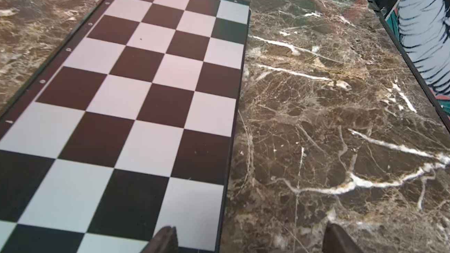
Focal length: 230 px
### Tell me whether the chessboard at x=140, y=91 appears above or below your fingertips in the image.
The chessboard at x=140, y=91 appears above the fingertips in the image.

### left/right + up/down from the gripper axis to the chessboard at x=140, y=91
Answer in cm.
The gripper should go 7.7 centimeters left and 2.1 centimeters up.

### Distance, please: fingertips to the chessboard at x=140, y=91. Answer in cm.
Around 12.0 centimeters to the chessboard at x=140, y=91.

